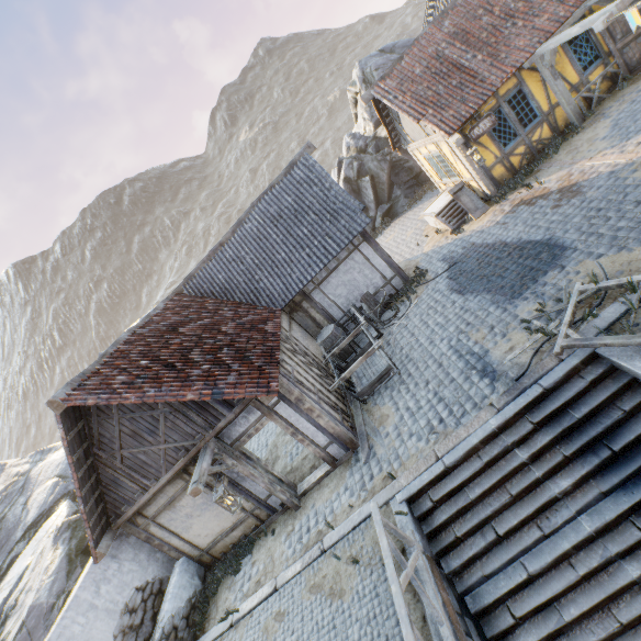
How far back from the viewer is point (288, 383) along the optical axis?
8214 mm

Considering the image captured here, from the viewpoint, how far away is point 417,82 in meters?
12.2

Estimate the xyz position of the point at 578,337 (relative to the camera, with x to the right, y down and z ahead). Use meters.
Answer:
(4.58, 0.29, 6.30)

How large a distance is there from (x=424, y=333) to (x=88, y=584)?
33.8 ft

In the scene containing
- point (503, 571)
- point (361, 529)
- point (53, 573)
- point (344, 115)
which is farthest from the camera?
point (344, 115)

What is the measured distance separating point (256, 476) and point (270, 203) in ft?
30.3

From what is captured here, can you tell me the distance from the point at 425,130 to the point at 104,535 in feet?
51.7

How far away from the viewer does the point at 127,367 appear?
8.05 meters

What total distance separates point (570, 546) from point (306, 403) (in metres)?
5.24

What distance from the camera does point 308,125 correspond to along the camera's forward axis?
243ft

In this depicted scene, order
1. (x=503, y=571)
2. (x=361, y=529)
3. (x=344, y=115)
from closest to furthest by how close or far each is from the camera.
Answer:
(x=503, y=571)
(x=361, y=529)
(x=344, y=115)

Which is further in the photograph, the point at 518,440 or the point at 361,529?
the point at 361,529

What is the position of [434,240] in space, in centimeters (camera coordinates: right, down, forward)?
(460, -325, 1426)

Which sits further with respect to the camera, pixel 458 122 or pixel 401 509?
pixel 458 122

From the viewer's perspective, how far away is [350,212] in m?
11.6

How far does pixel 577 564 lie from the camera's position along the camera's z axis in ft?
17.8

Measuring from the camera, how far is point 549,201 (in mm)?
10161

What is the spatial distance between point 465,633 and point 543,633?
3.92 ft

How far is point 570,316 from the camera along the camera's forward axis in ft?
22.0

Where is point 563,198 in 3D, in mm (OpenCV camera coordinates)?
(6732, -3410, 9758)

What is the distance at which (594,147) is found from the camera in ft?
33.9

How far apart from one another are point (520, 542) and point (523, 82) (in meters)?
13.2

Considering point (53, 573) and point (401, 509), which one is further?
point (53, 573)
